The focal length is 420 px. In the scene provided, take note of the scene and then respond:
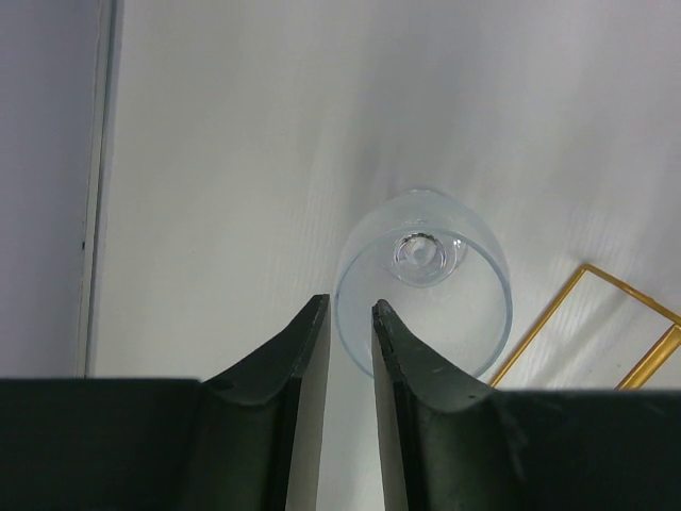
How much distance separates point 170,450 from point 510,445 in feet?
0.083

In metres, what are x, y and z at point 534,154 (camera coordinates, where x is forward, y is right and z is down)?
(0.304, 0.139, -0.075)

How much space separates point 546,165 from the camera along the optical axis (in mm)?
304

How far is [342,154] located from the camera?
0.329m

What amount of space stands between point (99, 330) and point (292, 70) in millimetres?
309

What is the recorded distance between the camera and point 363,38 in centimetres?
31.0

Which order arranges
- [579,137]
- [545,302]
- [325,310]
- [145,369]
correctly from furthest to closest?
[145,369]
[545,302]
[579,137]
[325,310]

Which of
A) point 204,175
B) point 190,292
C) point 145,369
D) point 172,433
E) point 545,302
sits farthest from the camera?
point 145,369

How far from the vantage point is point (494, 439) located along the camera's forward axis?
0.031 metres

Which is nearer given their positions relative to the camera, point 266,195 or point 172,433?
point 172,433

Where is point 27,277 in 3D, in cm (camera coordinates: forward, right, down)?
(37.7, -29.3, 1.9)

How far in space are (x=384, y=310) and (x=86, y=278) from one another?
1.320ft

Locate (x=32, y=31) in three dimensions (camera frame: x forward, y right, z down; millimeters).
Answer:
(323, -246, -176)

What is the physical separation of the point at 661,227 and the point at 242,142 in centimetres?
32.6

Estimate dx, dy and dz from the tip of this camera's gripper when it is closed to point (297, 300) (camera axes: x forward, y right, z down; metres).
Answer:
(0.212, -0.043, 0.019)

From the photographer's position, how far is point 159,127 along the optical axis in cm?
35.3

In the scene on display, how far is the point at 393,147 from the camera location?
12.65 inches

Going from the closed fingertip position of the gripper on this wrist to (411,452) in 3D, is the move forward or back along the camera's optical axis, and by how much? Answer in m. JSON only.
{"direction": "back", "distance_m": 0.095}

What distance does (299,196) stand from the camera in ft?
1.123

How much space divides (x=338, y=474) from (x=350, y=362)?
0.379 ft

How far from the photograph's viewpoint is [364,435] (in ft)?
1.234

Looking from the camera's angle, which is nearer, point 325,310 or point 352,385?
point 325,310

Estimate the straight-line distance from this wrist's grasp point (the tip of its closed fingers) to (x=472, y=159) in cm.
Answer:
21.0

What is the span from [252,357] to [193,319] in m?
0.318

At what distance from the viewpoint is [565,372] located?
0.332m

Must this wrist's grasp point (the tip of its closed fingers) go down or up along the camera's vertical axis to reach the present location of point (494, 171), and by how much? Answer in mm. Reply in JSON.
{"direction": "up", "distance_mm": 82}
